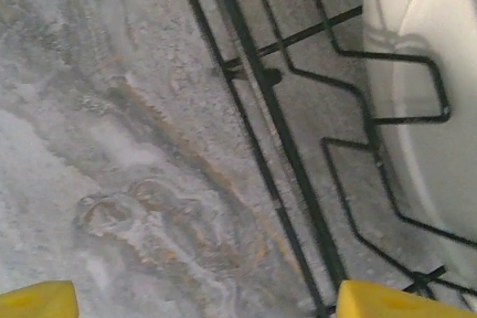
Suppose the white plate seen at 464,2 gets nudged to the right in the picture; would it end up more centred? no
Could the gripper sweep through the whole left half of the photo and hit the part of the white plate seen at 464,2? no
